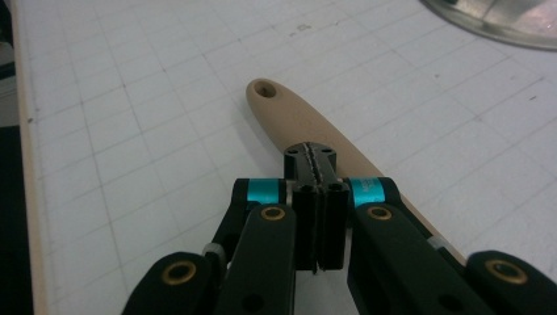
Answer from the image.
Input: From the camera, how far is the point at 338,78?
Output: roughly 0.153 meters
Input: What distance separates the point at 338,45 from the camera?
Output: roughly 0.168 meters
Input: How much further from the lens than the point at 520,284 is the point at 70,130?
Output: roughly 0.095 meters
